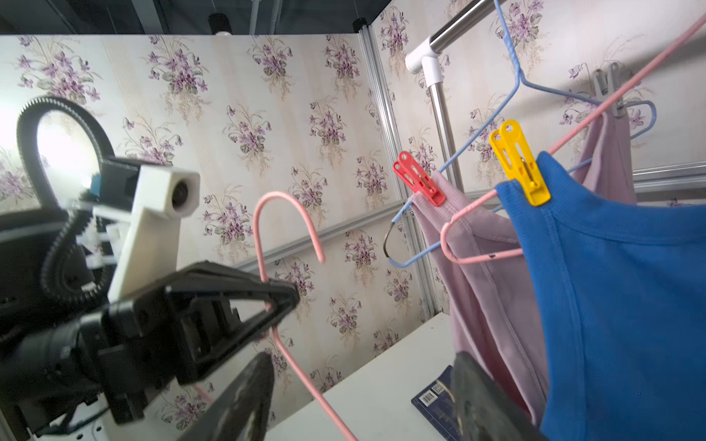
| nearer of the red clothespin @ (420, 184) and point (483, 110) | The red clothespin @ (420, 184). |
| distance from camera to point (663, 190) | 39.4cm. |
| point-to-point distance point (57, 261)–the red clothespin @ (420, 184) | 27.0cm. |
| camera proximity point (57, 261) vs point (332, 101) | Point (57, 261). |
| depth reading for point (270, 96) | 73.0cm. |
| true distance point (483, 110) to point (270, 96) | 56.7cm. |
